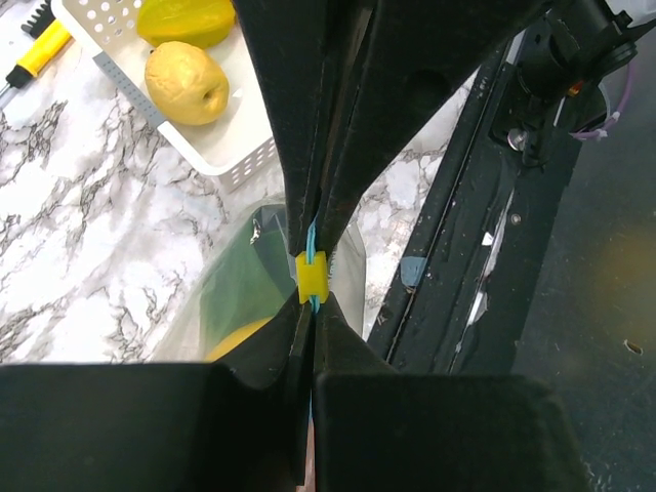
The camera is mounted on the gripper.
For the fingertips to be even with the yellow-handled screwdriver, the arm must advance 335 mm.
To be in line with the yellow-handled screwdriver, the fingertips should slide 266 mm to the left.
